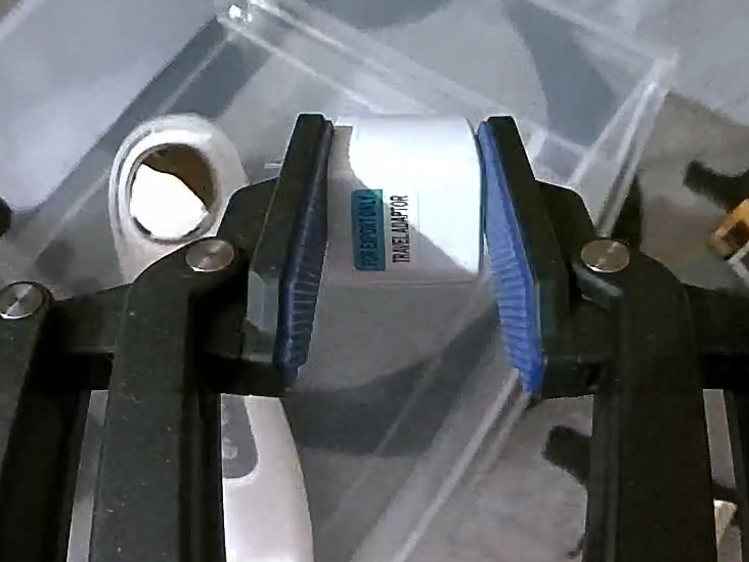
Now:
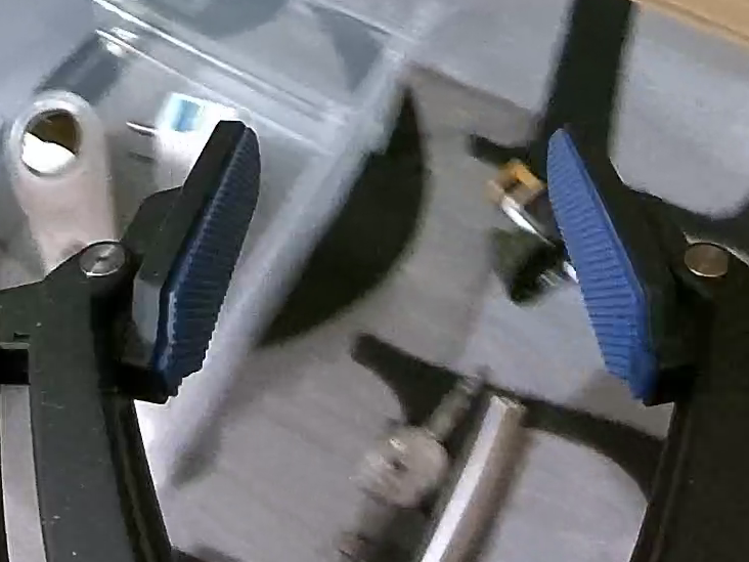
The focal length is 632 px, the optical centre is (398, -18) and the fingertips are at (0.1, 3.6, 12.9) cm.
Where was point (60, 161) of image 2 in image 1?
[181, 216]
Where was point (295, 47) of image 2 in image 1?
[474, 46]
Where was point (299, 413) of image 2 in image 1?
[478, 527]
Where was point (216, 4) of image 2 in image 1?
out of view
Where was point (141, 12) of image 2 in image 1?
out of view
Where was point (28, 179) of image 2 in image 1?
[138, 243]
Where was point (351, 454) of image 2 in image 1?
out of view
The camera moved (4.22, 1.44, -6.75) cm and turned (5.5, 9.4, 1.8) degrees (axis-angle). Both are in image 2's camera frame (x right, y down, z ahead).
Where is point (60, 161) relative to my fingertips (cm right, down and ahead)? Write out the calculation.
Same point in image 1: (181, 216)
Lens distortion: significant, but it mostly cancels in the depth
Without the rotation = (181, 216) rotated by (-5.5, -9.4, -1.8) degrees = (54, 318)
Disparity in y = 318 - 161 = 157 px
Pixels from centre = 318 - (-18) = 336 px
Depth = (focal length × move down - pixels from centre × move ahead) / disparity = (632 × 1.44 - 336 × (-6.75)) / 157 = (910.08 - (-2268)) / 157 = 3178.08 / 157 = 20.2 cm
Right of the camera ≈ -12.4 cm
Down from the camera ≈ 6.6 cm
From the fingertips = (right, down, depth) - fingertips = (-12.4, 6.6, 20.2) - (0.1, 3.6, 12.9) = (-12.5, 3.0, 7.3) cm
Between the fingers? no
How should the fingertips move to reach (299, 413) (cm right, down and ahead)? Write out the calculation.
Same point in image 1: (478, 527)
Lens distortion: too large to triangulate
Estimated depth ≈ 18.5 cm
Right of the camera ≈ -3.5 cm
Down from the camera ≈ 15.4 cm
From the fingertips = (right, down, depth) - fingertips = (-3.5, 15.4, 18.5) - (0.1, 3.6, 12.9) = (-3.6, 11.8, 5.6) cm
Between the fingers? no
